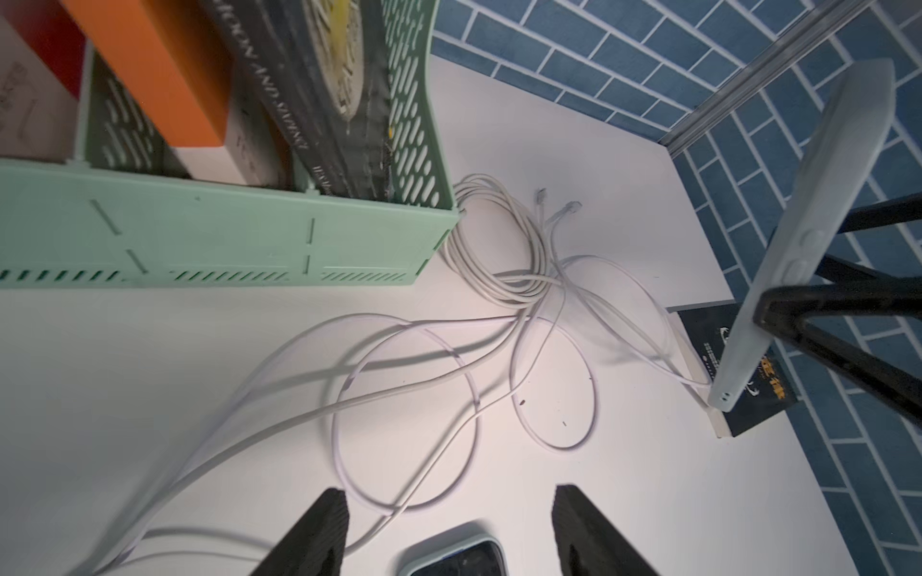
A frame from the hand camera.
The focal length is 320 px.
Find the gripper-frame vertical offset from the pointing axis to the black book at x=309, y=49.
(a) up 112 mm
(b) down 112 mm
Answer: a
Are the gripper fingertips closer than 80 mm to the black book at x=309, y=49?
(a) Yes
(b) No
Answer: b
